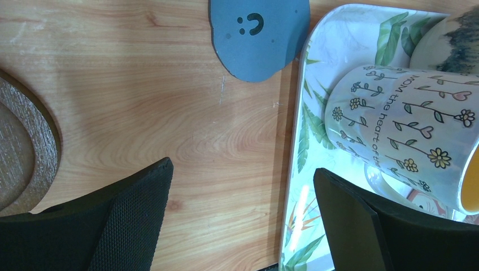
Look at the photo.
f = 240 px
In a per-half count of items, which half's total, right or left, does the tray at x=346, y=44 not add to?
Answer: Left.
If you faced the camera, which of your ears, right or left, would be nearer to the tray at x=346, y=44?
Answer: Left.
